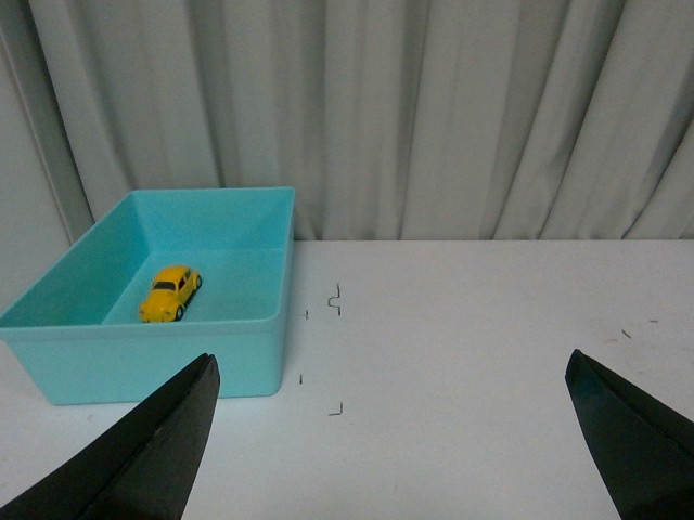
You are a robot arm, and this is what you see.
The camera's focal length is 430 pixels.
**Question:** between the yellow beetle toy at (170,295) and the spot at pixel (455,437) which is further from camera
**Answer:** yellow beetle toy at (170,295)

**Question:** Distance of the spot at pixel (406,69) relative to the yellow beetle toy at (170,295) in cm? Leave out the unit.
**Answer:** 39

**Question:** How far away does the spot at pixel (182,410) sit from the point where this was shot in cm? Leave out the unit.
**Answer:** 8

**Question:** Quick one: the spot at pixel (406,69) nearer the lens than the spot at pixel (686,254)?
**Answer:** yep

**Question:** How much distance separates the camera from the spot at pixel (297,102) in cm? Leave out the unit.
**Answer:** 55

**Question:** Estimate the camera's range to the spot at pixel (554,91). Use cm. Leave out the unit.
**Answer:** 55

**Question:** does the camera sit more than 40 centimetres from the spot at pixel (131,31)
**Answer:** yep

